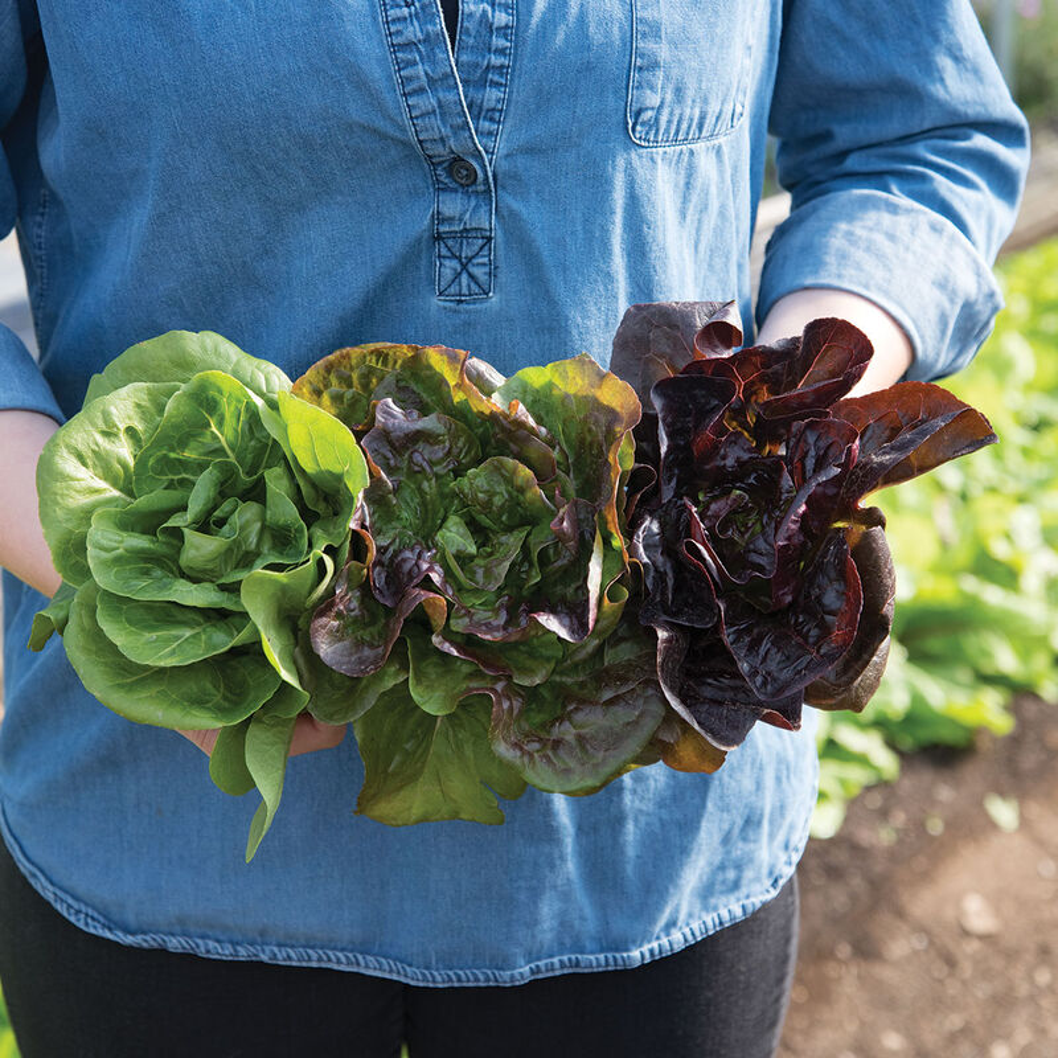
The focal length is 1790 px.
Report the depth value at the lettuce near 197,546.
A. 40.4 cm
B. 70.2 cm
B. 70.2 cm
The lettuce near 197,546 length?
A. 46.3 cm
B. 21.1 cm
B. 21.1 cm
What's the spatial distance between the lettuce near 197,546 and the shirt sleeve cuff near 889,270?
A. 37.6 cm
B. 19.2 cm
A. 37.6 cm
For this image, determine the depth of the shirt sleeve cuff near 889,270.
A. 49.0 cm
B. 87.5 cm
B. 87.5 cm
